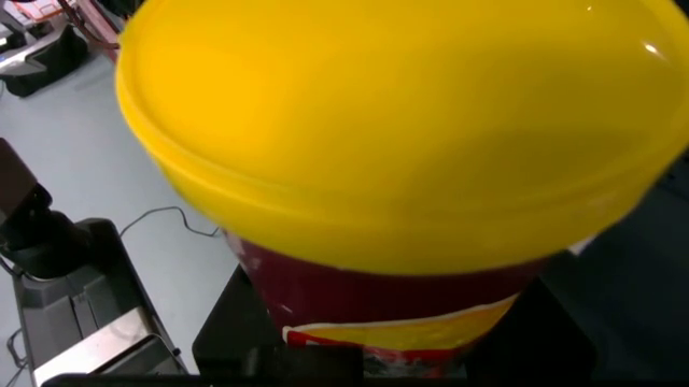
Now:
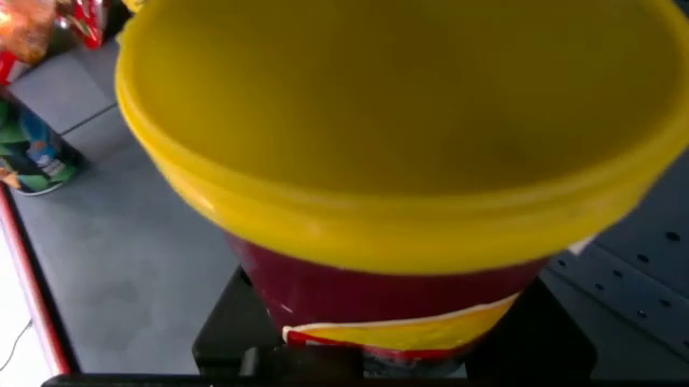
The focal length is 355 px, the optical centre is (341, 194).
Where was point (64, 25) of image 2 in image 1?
out of view
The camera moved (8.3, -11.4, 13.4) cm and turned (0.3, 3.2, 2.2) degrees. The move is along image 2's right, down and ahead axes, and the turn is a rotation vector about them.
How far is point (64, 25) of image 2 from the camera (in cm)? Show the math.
In image 1: out of view, so can't triangulate
Estimated depth ≈ 52.3 cm
